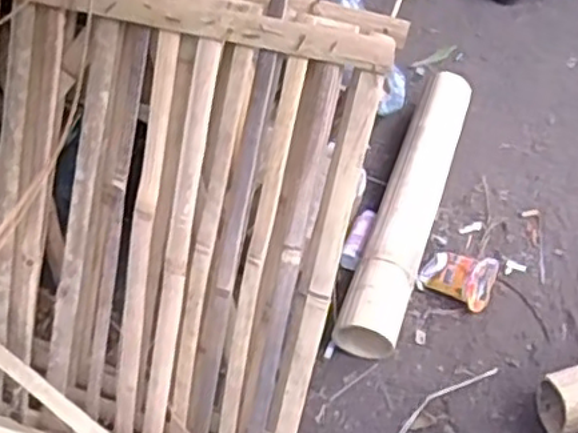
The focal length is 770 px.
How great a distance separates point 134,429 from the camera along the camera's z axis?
0.873 meters

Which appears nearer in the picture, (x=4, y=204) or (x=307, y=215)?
(x=307, y=215)

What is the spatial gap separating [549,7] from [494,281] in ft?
2.099

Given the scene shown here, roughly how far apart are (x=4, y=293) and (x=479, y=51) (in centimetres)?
87.3

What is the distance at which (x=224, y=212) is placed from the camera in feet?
2.580

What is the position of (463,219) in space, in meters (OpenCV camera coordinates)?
(0.252, 0.004, 1.082)

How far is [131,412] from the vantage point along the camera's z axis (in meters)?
0.859

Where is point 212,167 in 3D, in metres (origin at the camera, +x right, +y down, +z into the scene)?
(-0.074, -0.049, 0.782)

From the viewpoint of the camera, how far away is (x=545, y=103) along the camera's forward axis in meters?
1.220

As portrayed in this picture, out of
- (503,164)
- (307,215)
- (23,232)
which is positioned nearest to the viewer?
(307,215)

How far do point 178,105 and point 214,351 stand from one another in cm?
25.9

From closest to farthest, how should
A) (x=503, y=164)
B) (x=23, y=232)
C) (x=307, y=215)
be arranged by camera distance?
1. (x=307, y=215)
2. (x=23, y=232)
3. (x=503, y=164)

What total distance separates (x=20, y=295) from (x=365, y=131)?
1.398ft

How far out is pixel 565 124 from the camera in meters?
1.184

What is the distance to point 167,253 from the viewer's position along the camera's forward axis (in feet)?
2.629

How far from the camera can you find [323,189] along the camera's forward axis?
752mm

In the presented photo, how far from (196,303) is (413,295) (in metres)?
0.317

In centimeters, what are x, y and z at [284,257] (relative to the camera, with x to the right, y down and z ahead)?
(-0.3, 4.1, 76.4)

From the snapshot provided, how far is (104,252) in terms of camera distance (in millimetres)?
832

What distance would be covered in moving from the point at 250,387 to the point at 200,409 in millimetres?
69

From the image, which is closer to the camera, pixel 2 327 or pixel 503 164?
pixel 2 327

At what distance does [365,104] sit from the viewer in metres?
0.721
